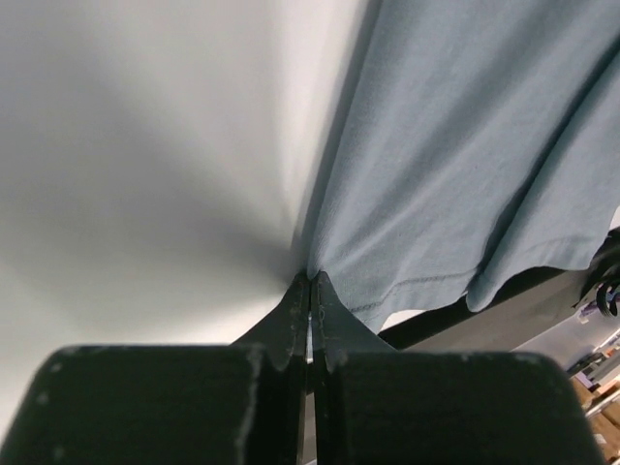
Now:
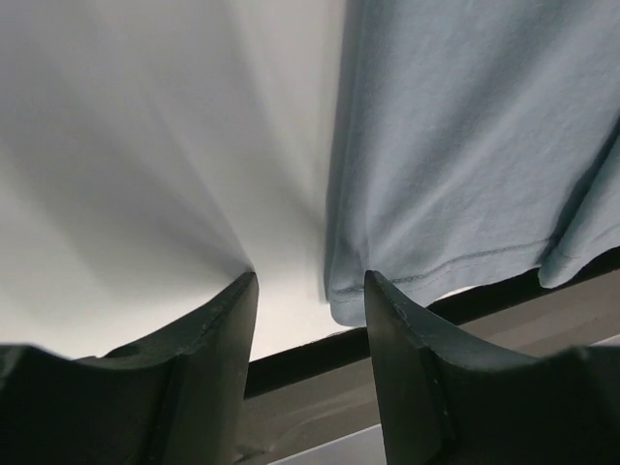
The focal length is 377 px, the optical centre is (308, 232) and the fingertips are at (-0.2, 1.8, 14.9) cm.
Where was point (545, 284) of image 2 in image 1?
[473, 308]
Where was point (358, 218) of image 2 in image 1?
[324, 249]
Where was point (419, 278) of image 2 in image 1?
[377, 305]
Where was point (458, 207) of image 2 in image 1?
[411, 235]
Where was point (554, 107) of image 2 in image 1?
[493, 147]
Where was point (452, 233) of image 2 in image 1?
[404, 260]
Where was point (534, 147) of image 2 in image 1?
[475, 182]
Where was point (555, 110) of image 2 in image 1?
[494, 151]
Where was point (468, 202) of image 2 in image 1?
[420, 231]
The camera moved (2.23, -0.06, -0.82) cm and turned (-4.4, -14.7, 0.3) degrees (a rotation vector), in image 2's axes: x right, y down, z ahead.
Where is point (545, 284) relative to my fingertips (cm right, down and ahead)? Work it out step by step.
Match in image 1: (473, 308)
Lens distortion: small
Without the rotation = (473, 308) rotated by (4.4, 14.7, -0.3) degrees = (603, 287)
Disparity in x = 603 - 545 = 58 px
Pixels from centre = 603 - 308 = 295 px
Depth = (focal length × move right - pixels from centre × move ahead) / disparity = (377 × 2.23 - 295 × (-0.82)) / 58 = (840.71 - (-241.9)) / 58 = 1082.61 / 58 = 18.7 cm
Right of the camera ≈ 12.0 cm
Down from the camera ≈ 2.6 cm
From the fingertips = (right, down, depth) - fingertips = (12.0, 2.6, 18.7) - (-0.2, 1.8, 14.9) = (12.2, 0.8, 3.8) cm
Is that point where the fingertips would close? no
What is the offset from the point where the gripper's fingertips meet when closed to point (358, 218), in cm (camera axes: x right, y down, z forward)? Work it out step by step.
Match in image 1: (324, 249)
Lens distortion: small
Without the rotation = (324, 249) rotated by (4.4, 14.7, -0.3) degrees = (424, 220)
Disparity in x = 424 - 358 = 66 px
Pixels from centre = 424 - 308 = 116 px
Depth = (focal length × move right - pixels from centre × move ahead) / disparity = (377 × 2.23 - 116 × (-0.82)) / 66 = (840.71 - (-95.12)) / 66 = 935.83 / 66 = 14.2 cm
Right of the camera = (x - centre x) × depth / focal length = (358 - 308) × 14.2 / 377 = 1.9 cm
Down from the camera = (y - centre y) × depth / focal length = (218 - 232) × 14.2 / 377 = -0.5 cm
From the fingertips = (right, down, depth) - fingertips = (1.9, -0.5, 14.2) - (-0.2, 1.8, 14.9) = (2.1, -2.3, -0.7) cm
Is that point where the fingertips would close? no
